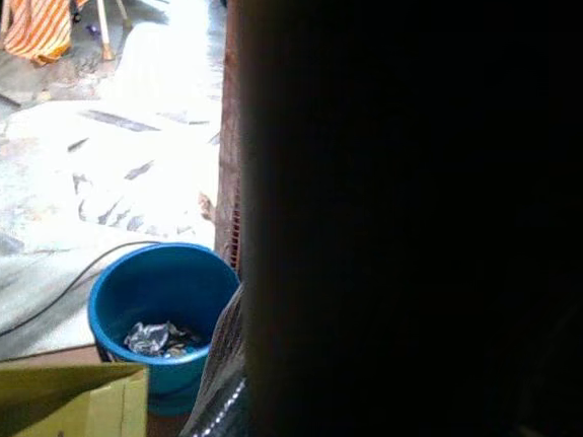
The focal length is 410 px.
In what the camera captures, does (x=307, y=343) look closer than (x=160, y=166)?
Yes

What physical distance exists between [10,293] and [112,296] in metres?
0.389

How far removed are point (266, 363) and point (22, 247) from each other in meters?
1.207

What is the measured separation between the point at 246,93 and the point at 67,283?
1.092m

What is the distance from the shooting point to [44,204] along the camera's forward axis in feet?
3.878

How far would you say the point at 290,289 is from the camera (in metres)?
0.056

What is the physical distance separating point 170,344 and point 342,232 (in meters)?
0.887

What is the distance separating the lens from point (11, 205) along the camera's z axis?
3.819 ft

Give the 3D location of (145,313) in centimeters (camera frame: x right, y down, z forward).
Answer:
(-29.8, 19.4, 84.5)

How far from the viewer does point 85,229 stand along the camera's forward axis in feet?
3.711

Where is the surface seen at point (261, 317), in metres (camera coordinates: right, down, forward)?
(-0.004, 0.014, 0.060)

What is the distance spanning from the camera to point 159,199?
1.268 meters

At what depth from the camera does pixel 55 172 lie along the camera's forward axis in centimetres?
130.1

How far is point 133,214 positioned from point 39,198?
28.3 centimetres

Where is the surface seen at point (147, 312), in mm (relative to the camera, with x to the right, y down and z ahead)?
(-295, 193, 848)

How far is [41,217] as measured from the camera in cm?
114.2

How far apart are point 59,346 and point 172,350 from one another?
248 mm

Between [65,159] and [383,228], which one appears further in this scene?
[65,159]

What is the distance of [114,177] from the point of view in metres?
1.319

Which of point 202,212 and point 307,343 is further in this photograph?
point 202,212

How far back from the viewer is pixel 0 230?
108.6 cm
